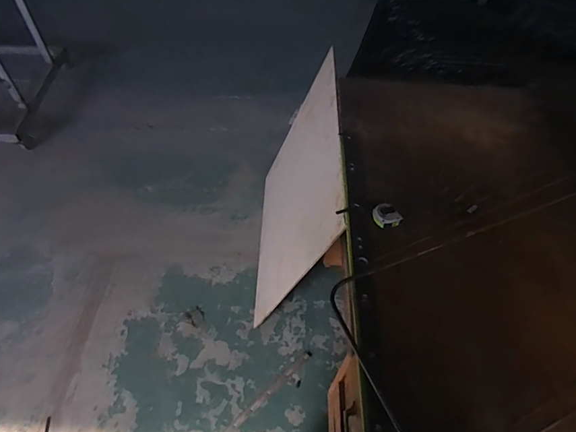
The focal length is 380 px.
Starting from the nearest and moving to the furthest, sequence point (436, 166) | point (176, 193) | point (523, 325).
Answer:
point (523, 325), point (436, 166), point (176, 193)

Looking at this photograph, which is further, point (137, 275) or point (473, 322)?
point (137, 275)

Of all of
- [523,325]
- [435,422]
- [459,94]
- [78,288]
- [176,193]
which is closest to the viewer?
[435,422]

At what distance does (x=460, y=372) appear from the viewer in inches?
26.01

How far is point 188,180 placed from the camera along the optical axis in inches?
78.93

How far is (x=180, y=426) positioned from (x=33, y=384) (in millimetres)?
540

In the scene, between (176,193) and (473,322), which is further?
(176,193)

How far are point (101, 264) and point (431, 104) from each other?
1.441 m

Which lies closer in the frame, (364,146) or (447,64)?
(364,146)

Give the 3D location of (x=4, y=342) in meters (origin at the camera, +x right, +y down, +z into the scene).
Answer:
(-1.046, 0.467, 1.438)

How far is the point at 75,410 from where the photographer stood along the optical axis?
51.57 inches

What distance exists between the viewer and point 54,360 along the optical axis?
140.6 cm

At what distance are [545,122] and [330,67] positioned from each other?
70.4cm

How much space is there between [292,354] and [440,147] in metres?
0.912

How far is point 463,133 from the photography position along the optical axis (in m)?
1.116

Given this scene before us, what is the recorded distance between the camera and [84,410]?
1.317 meters

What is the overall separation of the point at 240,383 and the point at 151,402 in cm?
31.2

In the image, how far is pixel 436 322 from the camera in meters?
0.720

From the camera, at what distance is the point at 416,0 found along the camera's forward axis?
1.487m

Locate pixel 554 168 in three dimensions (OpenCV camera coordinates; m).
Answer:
(0.700, -0.124, 1.000)

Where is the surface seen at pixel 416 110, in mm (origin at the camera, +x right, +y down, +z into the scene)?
(388, -318, 1157)

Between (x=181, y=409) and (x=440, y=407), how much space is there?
100.0 centimetres

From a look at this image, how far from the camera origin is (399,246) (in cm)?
86.3
